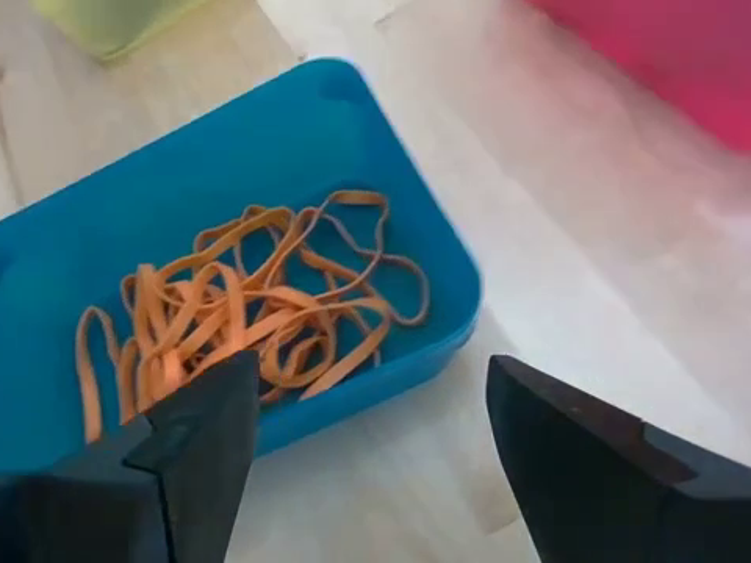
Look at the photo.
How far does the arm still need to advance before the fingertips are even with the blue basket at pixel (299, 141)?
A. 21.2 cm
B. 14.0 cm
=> B
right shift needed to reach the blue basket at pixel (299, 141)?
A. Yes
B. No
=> B
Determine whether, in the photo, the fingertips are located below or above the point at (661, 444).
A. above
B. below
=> A
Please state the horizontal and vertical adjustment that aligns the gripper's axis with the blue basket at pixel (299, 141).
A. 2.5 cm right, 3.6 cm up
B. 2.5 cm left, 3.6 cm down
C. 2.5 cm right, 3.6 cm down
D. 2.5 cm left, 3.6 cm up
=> D
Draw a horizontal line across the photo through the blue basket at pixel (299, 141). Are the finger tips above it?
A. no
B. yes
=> A
